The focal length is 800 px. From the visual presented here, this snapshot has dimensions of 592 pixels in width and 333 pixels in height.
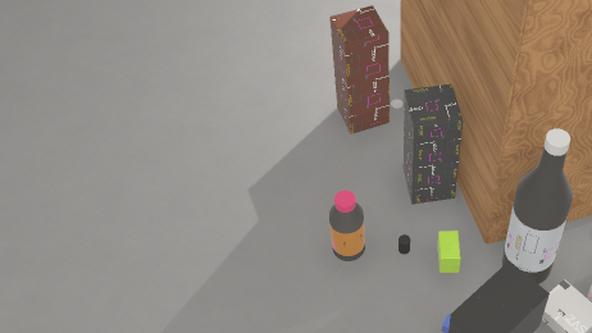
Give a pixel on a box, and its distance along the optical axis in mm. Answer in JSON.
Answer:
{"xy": [570, 314], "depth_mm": 1101}

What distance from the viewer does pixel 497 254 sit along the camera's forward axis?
1.206m

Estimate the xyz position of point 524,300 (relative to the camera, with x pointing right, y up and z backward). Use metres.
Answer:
(0.306, -0.181, -1.044)

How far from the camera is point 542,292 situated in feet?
3.440

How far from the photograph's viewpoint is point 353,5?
1590mm

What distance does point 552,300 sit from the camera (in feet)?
3.666

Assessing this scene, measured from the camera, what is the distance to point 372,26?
4.056 feet

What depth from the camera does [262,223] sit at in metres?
1.287

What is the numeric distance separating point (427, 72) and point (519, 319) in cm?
46.8

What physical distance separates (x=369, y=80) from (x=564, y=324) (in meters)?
0.491

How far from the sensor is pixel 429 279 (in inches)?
46.91

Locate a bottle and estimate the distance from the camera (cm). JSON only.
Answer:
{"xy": [540, 211], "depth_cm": 102.2}

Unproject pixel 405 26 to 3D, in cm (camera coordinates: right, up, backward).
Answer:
(19.1, 24.6, -138.8)

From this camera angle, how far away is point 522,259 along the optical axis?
1.119 meters
